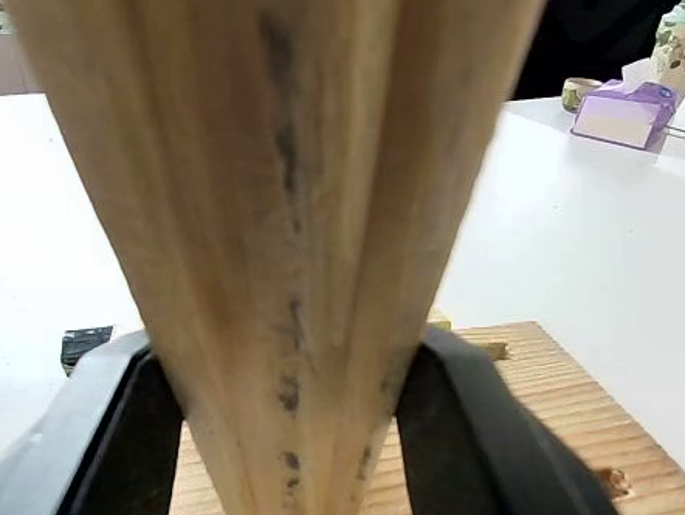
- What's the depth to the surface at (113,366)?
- 6.9cm
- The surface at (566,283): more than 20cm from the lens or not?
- yep
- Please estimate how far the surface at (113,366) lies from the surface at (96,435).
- 1.4cm
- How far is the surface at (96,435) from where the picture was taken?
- 5.8cm
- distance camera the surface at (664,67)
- 78.7cm
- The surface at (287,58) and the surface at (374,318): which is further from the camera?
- the surface at (374,318)
